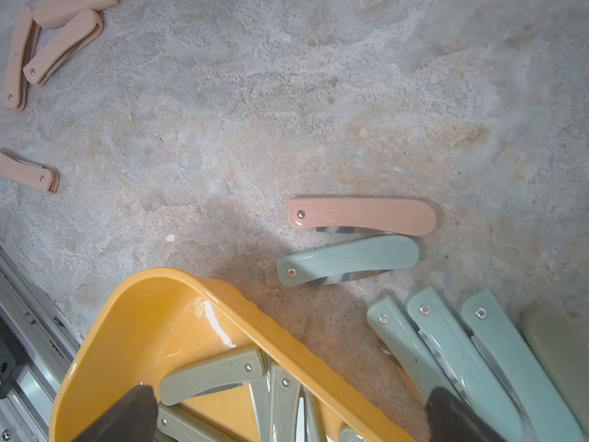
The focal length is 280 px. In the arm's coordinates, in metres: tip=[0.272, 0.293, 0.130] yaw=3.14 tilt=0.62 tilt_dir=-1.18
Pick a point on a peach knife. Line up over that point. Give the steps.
Peach knife: pixel (362, 216)
Going straight down, the gripper lands at: (331, 326)
Gap right in the image ≈ 0.024 m
Gap up in the image ≈ 0.073 m
Image right, in the arm's axes = (cos(yaw), sin(yaw)) = (cos(3.14), sin(3.14)) = (-1.000, 0.002)
Image up, in the arm's axes = (-sin(yaw), cos(yaw)) = (-0.002, -1.000)
Move = gap right × image right + gap up × image up = 0.024 × (-1.000, 0.002) + 0.073 × (-0.002, -1.000) = (-0.024, -0.073) m
New position = tip + move = (0.272, 0.293) + (-0.024, -0.073) = (0.248, 0.220) m
Length of the move = √((-0.024)² + (-0.073)²) = 0.077 m
Lined up to begin with (within 0.02 m)? 0.077 ≥ 0.02, so no
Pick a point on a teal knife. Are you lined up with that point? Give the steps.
Teal knife: pixel (345, 262)
Going straight down, the gripper lands at: (331, 326)
Gap right in the image ≈ 0.012 m
Gap up in the image ≈ 0.043 m
Image right, in the arm's axes = (cos(yaw), sin(yaw)) = (cos(3.14), sin(3.14)) = (-1.000, 0.002)
Image up, in the arm's axes = (-sin(yaw), cos(yaw)) = (-0.002, -1.000)
Move = gap right × image right + gap up × image up = 0.012 × (-1.000, 0.002) + 0.043 × (-0.002, -1.000) = (-0.012, -0.043) m
New position = tip + move = (0.272, 0.293) + (-0.012, -0.043) = (0.260, 0.250) m
Length of the move = √((-0.012)² + (-0.043)²) = 0.045 m
Lined up (within 0.02 m)? 0.045 ≥ 0.02, so no
